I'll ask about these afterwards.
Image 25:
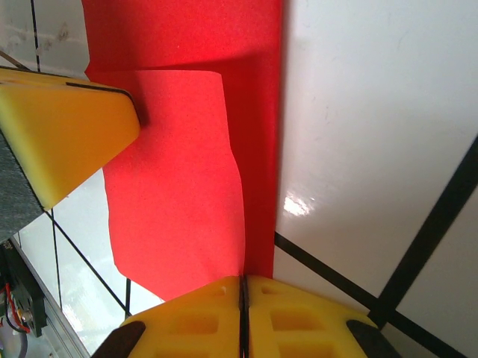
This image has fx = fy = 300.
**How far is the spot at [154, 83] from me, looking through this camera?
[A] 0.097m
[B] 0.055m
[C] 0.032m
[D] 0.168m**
[A] 0.097m

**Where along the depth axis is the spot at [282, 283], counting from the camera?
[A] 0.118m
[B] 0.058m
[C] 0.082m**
[C] 0.082m

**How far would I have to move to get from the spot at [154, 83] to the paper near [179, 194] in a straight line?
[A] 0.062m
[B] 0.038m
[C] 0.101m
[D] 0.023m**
[B] 0.038m

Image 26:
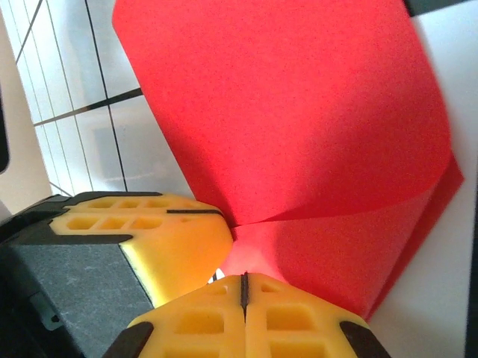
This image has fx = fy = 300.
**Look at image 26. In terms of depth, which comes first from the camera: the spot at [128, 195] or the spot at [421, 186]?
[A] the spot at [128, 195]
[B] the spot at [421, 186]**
[B] the spot at [421, 186]

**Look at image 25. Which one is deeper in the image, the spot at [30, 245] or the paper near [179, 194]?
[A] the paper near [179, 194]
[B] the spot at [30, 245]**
[B] the spot at [30, 245]

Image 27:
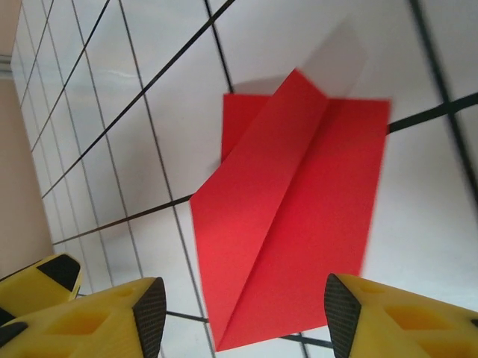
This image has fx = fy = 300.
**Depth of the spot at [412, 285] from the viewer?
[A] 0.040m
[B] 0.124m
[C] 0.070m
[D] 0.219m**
[B] 0.124m

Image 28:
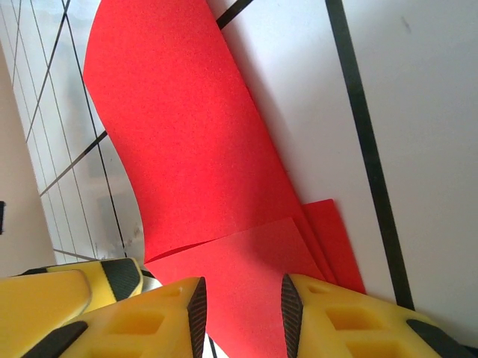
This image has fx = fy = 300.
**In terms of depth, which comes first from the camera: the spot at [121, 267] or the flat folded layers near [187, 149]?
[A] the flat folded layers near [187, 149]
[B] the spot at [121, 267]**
[A] the flat folded layers near [187, 149]

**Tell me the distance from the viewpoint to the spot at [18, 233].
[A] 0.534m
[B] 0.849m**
[A] 0.534m

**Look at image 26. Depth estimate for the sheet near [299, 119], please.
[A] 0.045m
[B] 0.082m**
[B] 0.082m

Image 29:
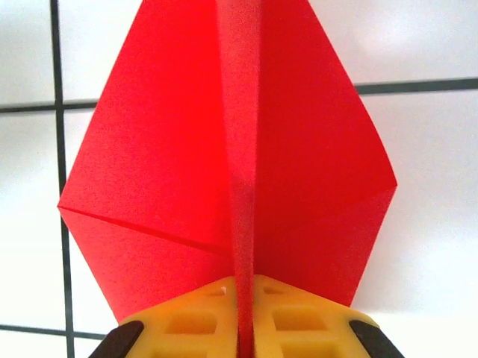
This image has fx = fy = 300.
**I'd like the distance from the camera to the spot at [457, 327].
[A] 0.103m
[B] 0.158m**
[A] 0.103m

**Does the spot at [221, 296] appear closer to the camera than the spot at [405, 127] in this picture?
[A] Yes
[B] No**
[A] Yes

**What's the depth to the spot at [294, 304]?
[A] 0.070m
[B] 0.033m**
[A] 0.070m

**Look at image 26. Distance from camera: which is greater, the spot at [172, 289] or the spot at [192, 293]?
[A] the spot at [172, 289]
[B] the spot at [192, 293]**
[A] the spot at [172, 289]

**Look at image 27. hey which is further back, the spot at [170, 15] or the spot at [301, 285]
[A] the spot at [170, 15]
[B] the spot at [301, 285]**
[A] the spot at [170, 15]

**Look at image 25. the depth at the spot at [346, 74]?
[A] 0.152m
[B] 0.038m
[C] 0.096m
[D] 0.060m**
[D] 0.060m

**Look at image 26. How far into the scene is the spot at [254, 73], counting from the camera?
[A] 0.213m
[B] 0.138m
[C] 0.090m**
[C] 0.090m

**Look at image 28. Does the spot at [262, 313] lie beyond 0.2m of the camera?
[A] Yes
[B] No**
[B] No

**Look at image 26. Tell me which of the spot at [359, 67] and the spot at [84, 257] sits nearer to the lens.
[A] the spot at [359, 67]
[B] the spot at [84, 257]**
[A] the spot at [359, 67]

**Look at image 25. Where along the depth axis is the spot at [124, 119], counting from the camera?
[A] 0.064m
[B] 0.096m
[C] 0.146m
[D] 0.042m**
[B] 0.096m

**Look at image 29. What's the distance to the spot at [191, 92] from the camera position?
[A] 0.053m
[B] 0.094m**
[B] 0.094m

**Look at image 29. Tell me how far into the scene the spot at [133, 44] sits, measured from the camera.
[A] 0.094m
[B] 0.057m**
[A] 0.094m

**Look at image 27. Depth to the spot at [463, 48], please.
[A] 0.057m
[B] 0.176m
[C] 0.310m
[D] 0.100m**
[D] 0.100m

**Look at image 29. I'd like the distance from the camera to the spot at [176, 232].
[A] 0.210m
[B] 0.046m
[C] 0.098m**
[C] 0.098m

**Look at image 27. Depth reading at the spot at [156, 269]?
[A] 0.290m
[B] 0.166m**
[A] 0.290m

